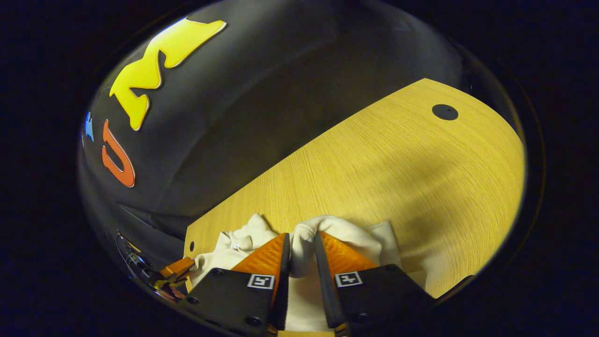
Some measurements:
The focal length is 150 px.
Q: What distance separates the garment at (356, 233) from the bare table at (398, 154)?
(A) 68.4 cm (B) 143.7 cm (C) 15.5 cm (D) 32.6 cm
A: C
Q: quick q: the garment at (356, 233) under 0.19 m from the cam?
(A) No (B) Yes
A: B
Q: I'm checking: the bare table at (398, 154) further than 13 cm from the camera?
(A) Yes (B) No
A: A
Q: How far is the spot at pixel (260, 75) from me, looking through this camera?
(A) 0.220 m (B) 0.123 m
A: A
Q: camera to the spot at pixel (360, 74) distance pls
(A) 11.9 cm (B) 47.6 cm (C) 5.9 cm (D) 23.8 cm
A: D
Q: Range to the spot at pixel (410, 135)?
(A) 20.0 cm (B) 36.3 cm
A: A
